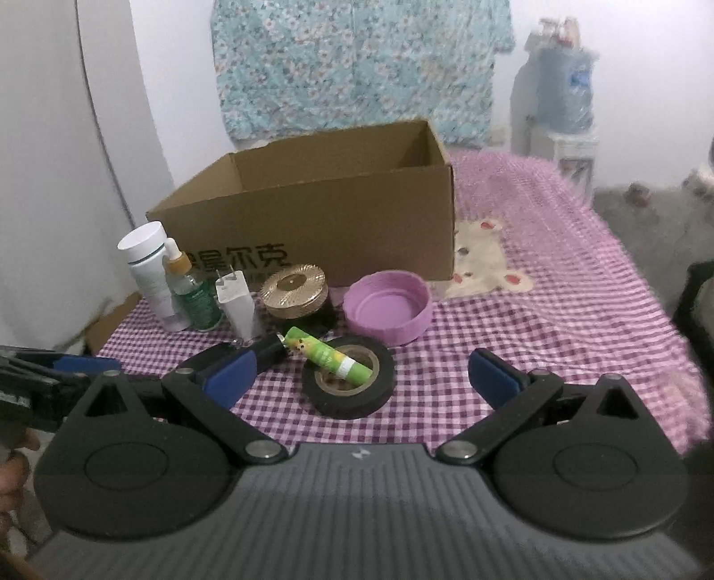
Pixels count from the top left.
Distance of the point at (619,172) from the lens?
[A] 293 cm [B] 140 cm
B
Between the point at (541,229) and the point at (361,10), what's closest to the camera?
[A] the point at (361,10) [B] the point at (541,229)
B
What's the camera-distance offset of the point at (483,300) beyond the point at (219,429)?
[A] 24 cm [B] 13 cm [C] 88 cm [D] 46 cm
A
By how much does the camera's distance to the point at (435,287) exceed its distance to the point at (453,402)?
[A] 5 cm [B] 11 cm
B
